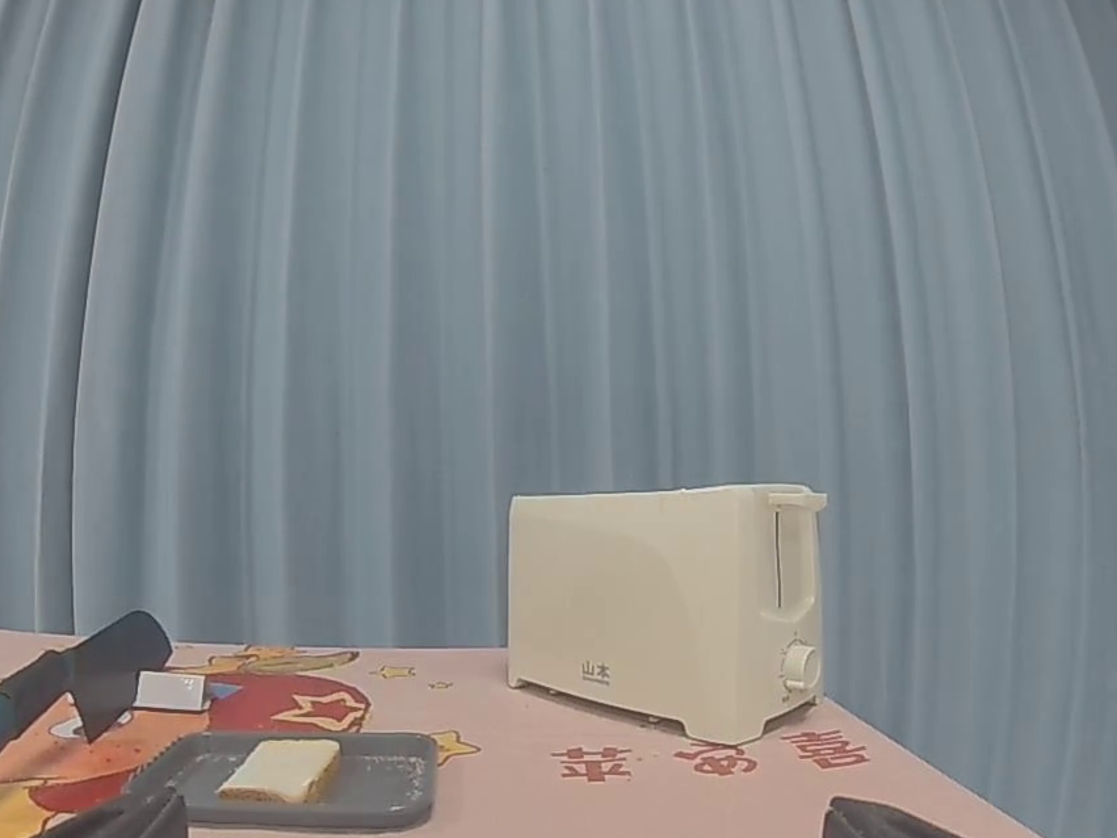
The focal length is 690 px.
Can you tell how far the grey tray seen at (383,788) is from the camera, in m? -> Maybe 0.33 m.
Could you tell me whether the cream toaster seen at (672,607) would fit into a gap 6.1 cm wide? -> no
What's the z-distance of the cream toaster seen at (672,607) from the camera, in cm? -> Approximately 42 cm.
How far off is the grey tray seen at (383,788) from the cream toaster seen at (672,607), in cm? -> Estimated: 20 cm.
